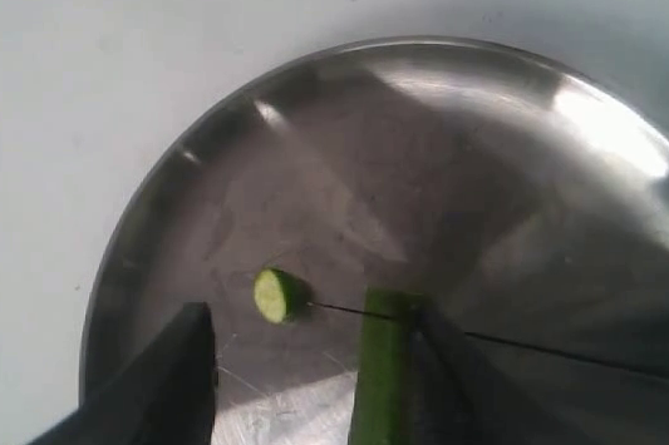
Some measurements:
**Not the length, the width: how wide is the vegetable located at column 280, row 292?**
2.2cm

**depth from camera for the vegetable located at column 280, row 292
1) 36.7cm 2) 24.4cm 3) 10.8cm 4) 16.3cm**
2

